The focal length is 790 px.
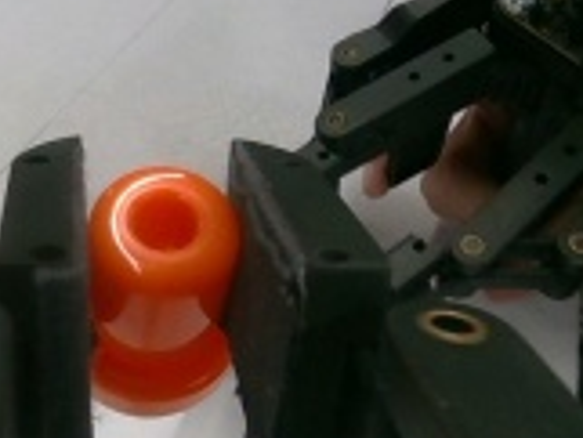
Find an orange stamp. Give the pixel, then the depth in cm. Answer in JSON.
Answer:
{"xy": [161, 280], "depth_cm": 9.3}

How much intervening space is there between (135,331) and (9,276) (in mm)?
25

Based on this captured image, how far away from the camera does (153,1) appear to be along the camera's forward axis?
0.37 m

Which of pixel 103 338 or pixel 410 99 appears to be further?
pixel 410 99

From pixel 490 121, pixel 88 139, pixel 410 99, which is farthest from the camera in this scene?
pixel 88 139

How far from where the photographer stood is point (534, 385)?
72 mm

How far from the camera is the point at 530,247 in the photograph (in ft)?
0.64

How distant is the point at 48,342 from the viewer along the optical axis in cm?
7.5

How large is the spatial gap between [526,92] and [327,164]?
5.5cm

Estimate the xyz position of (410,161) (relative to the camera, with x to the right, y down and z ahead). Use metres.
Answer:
(0.033, -0.016, 0.244)

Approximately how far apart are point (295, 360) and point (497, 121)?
184 mm

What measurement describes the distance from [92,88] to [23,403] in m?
0.24

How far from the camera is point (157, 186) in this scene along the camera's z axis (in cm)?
9.6

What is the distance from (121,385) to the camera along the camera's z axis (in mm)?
99

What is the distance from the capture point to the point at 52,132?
0.27m

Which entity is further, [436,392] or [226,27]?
[226,27]

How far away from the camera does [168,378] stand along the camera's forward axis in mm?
100

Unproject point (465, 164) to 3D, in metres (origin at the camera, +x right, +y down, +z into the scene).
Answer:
(0.050, -0.016, 0.257)
